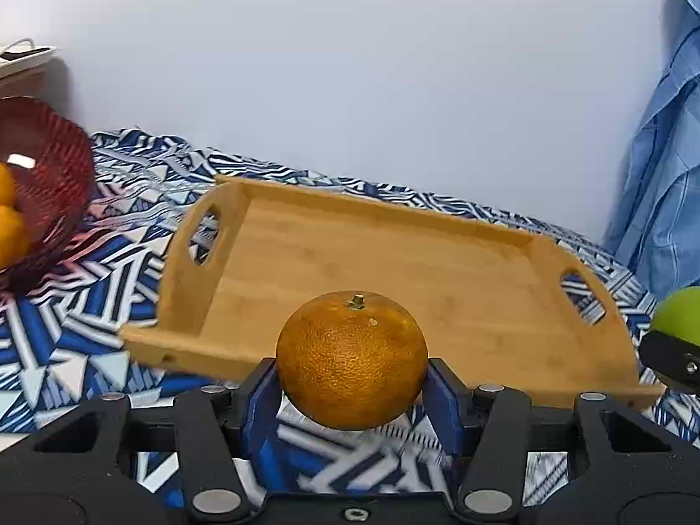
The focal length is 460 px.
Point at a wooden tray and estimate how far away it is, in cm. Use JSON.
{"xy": [486, 299], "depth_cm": 39.1}
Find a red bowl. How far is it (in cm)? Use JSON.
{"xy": [45, 151], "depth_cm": 36.0}
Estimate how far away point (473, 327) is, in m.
0.352
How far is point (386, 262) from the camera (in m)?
0.411
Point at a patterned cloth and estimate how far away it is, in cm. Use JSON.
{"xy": [41, 344], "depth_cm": 25.3}
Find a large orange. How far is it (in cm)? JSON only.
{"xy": [349, 352], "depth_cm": 13.3}
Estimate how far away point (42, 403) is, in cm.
21.7
